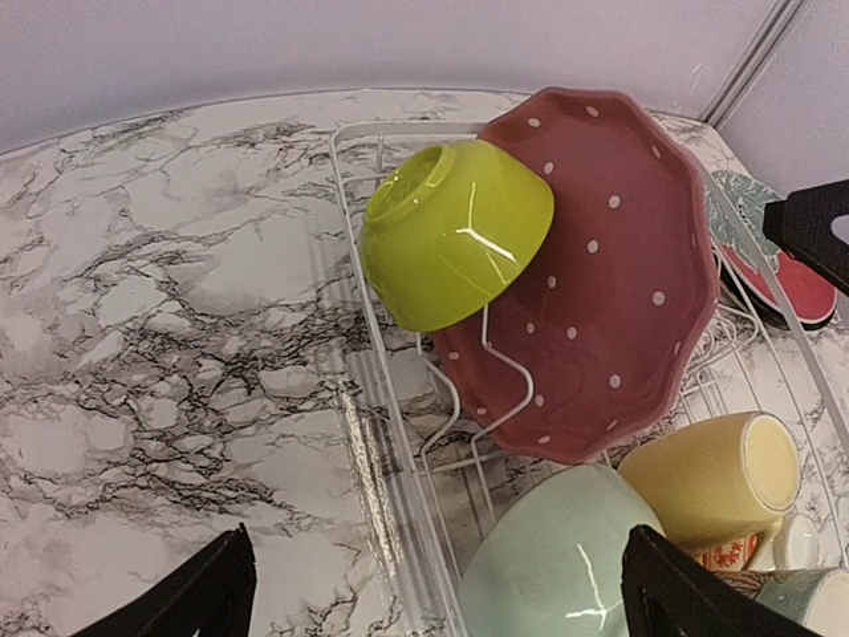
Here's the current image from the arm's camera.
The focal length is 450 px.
### If the gripper shifted slightly right, as seen from its camera, would its distance to the yellow mug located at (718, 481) become larger or smaller?
a: smaller b: larger
a

### If you ran np.flipud on the photo, which side would the yellow mug appear on, left or right?
a: left b: right
b

